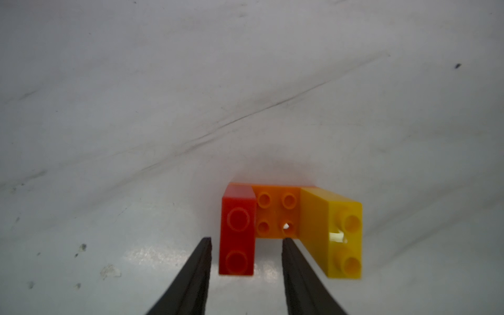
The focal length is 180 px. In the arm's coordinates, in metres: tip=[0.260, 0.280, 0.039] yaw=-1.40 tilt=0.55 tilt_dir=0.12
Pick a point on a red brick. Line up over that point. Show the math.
Red brick: pixel (237, 218)
Going straight down, the gripper lands at: (247, 251)
Gap right in the picture ≈ -0.004 m
Gap up in the picture ≈ 0.023 m
Picture right, in the arm's axes = (cos(yaw), sin(yaw)) = (cos(-1.40), sin(-1.40)) = (0.170, -0.985)
Picture up, in the arm's axes = (-sin(yaw), cos(yaw)) = (0.985, 0.170)
Move = gap right * picture right + gap up * picture up = -0.004 * (0.170, -0.985) + 0.023 * (0.985, 0.170) = (0.022, 0.008) m
Target = tip + move = (0.260, 0.280) + (0.022, 0.008) = (0.282, 0.288) m
Length of the move = sqrt(0.022^2 + 0.008^2) = 0.023 m
Lined up to begin with (within 0.02 m)? 0.023 >= 0.02, so no
